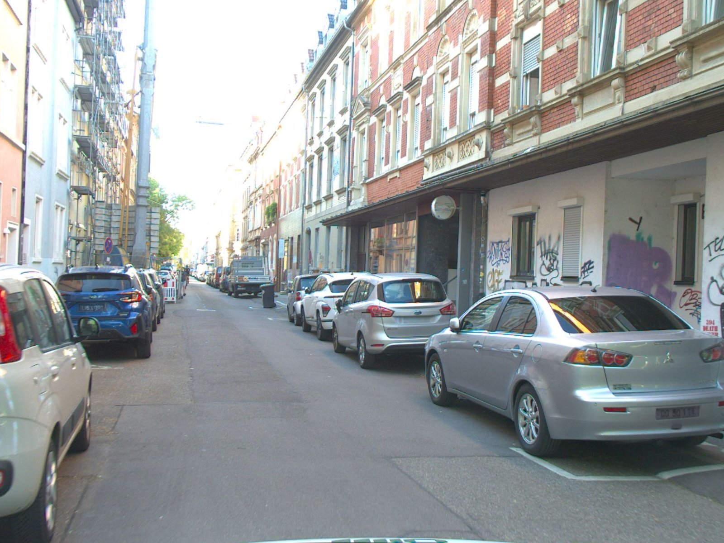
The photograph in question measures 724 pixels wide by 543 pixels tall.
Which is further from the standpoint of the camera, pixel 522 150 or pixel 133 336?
pixel 522 150

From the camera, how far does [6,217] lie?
68.4 ft

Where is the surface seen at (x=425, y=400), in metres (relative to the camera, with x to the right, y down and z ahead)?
(0.82, 1.60, 9.59)

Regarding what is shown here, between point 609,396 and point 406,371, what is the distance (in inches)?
270

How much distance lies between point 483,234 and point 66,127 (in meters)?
20.1

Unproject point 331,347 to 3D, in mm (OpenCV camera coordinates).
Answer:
(-678, 1605, 16228)

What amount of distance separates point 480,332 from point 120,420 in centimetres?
399

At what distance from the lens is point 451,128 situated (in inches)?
780

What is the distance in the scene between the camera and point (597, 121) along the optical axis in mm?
12943

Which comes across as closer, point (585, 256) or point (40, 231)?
point (585, 256)

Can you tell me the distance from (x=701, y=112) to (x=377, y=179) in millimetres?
19027

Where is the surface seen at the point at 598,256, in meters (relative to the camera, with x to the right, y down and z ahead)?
(4.13, -0.25, 12.81)

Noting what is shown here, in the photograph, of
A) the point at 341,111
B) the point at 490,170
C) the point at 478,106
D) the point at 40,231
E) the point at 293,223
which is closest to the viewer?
the point at 490,170

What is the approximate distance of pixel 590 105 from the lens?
43.3 ft

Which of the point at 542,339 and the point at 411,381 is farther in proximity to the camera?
the point at 411,381

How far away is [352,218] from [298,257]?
19303 millimetres

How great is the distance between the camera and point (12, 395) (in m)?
3.63

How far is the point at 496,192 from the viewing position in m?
17.0

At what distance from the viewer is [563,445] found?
21.4 feet

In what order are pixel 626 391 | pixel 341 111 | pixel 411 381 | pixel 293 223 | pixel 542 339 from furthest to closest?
pixel 293 223 > pixel 341 111 > pixel 411 381 > pixel 542 339 > pixel 626 391

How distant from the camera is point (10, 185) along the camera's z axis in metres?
21.0

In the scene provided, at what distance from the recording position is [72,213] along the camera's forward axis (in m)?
33.0

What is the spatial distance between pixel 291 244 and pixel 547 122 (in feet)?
114
